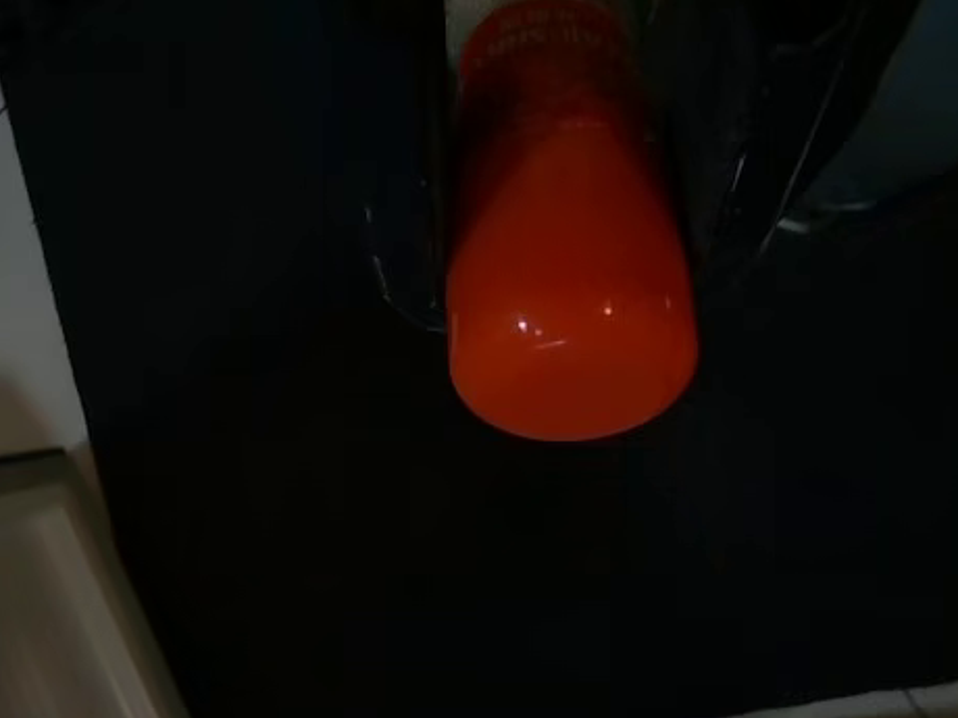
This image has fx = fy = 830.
Measured side to side, is the orange-red cap larger than 2 in? No.
Measure the orange-red cap for me, longest side. Answer in inches. No need to be exact. Reply in plain English. Maybe 2 in.
